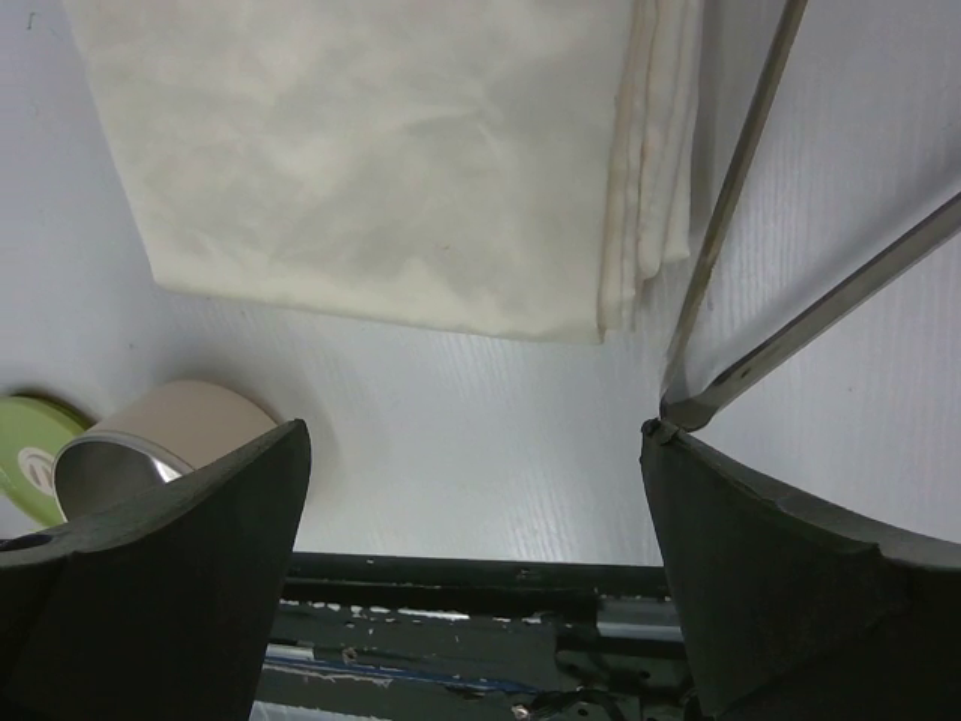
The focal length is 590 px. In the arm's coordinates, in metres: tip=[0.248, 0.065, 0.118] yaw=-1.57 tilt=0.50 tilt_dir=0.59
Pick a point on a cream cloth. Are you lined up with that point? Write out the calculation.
Cream cloth: pixel (436, 164)
Spot straight below the gripper: (541, 307)
Error right in the image ≈ -0.042 m
Error up in the image ≈ 0.049 m
Image right, in the arm's axes = (cos(yaw), sin(yaw)) = (cos(-1.57), sin(-1.57)) = (0.001, -1.000)
Image up, in the arm's axes = (-sin(yaw), cos(yaw)) = (1.000, 0.001)
Move = error right × image right + error up × image up = -0.042 × (0.001, -1.000) + 0.049 × (1.000, 0.001) = (0.049, 0.042) m
New position = tip + move = (0.248, 0.065) + (0.049, 0.042) = (0.297, 0.107) m
Distance to move = √(0.049² + 0.042²) = 0.065 m
Lined up (within 0.02 m)? 0.065 ≥ 0.02, so no
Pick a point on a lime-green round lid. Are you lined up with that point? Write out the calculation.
Lime-green round lid: pixel (38, 428)
Spot straight below the gripper: (541, 307)
Error right in the image ≈ -0.320 m
Error up in the image ≈ -0.124 m
Image right, in the arm's axes = (cos(yaw), sin(yaw)) = (cos(-1.57), sin(-1.57)) = (0.001, -1.000)
Image up, in the arm's axes = (-sin(yaw), cos(yaw)) = (1.000, 0.001)
Move = error right × image right + error up × image up = -0.320 × (0.001, -1.000) + (-0.124) × (1.000, 0.001) = (-0.124, 0.320) m
New position = tip + move = (0.248, 0.065) + (-0.124, 0.320) = (0.124, 0.385) m
Distance to move = √((-0.124)² + 0.320²) = 0.343 m
Lined up (within 0.02 m)? 0.343 ≥ 0.02, so no
